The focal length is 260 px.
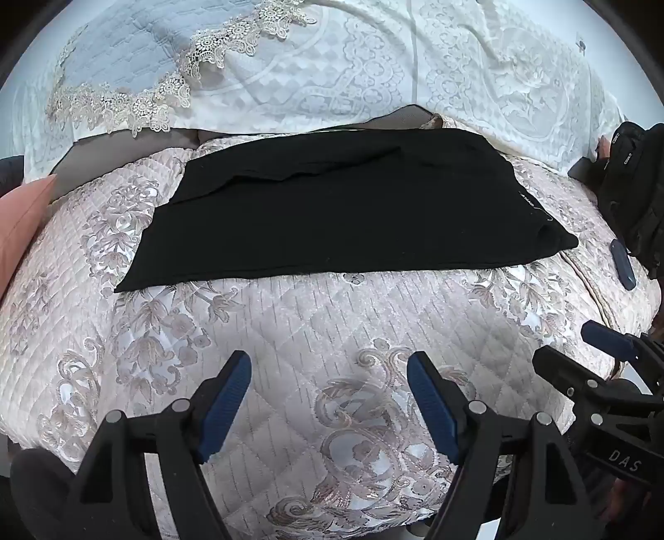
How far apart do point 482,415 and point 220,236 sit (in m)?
0.254

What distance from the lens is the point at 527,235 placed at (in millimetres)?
245

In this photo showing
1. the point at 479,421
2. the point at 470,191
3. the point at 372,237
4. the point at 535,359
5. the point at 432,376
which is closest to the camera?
the point at 479,421

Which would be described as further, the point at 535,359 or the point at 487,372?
the point at 487,372

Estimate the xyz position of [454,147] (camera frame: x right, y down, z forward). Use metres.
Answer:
(0.232, -0.253, 0.377)

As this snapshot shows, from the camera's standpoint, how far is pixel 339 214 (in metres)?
0.256

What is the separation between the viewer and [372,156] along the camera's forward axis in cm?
32.4

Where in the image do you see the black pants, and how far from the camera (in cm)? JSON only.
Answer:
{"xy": [344, 207], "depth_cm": 26.4}

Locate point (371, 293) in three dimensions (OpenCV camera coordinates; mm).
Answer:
(35, 6, 203)

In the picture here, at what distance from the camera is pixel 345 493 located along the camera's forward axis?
116 mm

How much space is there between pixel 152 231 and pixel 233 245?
0.454 ft

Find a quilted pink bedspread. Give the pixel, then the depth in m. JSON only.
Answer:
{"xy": [290, 332], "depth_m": 0.180}

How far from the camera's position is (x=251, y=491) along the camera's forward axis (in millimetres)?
113

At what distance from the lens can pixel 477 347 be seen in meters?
0.173

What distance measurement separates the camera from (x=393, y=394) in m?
0.153

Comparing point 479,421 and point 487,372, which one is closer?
point 479,421

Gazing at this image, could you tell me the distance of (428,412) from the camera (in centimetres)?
8.4

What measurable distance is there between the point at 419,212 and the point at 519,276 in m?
0.134

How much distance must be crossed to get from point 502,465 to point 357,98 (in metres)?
0.590
